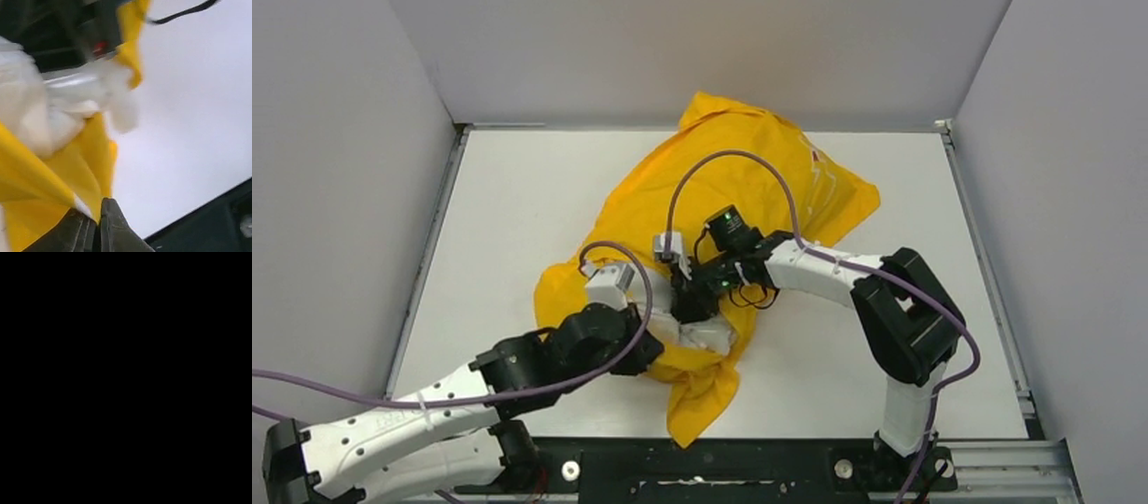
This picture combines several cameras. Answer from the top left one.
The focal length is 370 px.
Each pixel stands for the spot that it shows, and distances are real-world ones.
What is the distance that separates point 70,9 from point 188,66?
28.0cm

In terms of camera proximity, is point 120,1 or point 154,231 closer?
point 120,1

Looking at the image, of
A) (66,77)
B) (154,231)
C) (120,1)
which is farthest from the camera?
(154,231)

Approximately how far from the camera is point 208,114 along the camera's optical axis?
17.68 inches

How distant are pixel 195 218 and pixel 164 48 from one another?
19.7 cm

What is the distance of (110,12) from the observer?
7.23 inches

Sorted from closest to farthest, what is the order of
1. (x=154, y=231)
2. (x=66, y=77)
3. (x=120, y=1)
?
1. (x=120, y=1)
2. (x=66, y=77)
3. (x=154, y=231)

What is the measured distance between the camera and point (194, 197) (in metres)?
0.42

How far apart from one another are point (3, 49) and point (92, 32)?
4.7 cm

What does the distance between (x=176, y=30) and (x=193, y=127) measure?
113 millimetres

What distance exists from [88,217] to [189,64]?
350 mm

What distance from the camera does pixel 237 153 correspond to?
1.548ft

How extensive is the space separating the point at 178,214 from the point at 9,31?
289mm

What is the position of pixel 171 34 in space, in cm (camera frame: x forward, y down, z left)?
(42.7, -10.2, -5.1)

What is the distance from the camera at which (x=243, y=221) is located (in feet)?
1.51

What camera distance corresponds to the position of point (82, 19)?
18.4 centimetres

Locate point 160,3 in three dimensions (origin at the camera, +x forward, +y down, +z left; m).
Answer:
(0.422, -0.135, -0.037)

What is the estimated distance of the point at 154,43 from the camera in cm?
41.1

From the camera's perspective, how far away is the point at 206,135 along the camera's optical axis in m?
0.44

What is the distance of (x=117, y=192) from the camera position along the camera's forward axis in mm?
365

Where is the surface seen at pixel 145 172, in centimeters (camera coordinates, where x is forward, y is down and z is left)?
(38.8, 5.0, -2.1)

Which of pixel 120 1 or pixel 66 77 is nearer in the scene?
pixel 120 1
